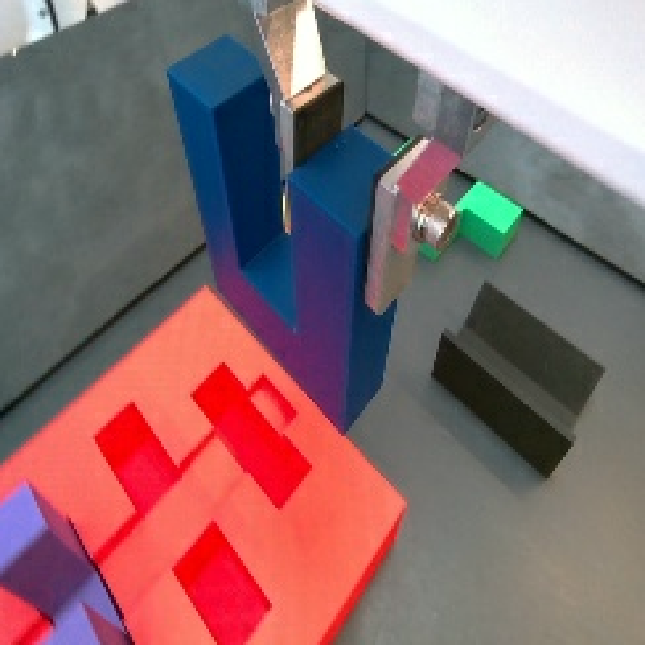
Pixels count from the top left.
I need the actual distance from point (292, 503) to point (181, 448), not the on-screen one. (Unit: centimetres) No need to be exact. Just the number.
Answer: 9
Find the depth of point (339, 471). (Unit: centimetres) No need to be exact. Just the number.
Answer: 30
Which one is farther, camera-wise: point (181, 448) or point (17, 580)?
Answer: point (181, 448)
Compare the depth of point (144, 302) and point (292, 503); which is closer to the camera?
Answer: point (292, 503)
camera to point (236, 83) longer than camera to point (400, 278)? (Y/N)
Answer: Y
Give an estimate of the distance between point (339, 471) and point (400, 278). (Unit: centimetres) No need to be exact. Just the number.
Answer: 18
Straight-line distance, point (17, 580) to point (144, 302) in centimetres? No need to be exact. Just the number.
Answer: 26
